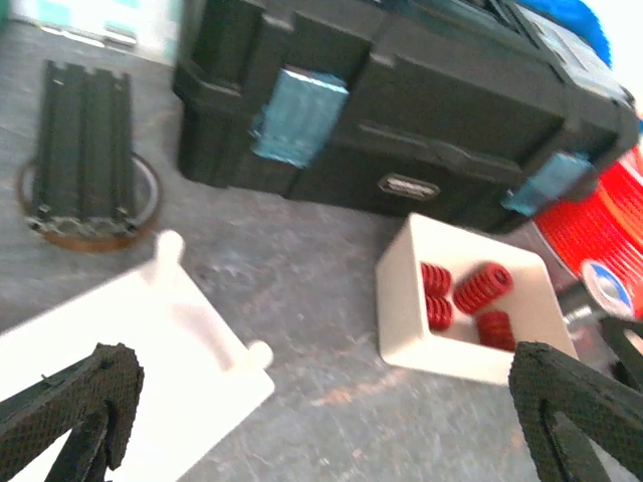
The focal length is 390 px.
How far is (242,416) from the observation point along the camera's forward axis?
25.7cm

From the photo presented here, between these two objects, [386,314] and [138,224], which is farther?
[386,314]

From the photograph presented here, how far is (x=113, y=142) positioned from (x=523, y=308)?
14.70 inches

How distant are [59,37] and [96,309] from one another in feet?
0.991

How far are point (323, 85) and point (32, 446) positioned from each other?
25.7 cm

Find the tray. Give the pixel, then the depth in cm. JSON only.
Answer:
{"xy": [402, 302], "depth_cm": 30.9}

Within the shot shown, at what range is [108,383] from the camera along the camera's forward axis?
8.3cm

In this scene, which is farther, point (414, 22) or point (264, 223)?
point (264, 223)

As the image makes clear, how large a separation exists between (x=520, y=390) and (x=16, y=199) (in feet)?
1.090

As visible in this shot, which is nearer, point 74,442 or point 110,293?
point 74,442

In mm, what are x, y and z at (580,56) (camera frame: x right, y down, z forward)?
(245, -183, 375)

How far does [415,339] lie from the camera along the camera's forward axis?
0.282 meters

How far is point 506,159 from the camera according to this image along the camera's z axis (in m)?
0.365

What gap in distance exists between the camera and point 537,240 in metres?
0.519

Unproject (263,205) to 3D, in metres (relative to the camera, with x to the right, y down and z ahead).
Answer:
(-0.060, -0.038, 0.368)

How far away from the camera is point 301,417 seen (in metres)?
0.273

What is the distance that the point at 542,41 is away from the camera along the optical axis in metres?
0.351

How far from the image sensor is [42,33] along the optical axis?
374 mm
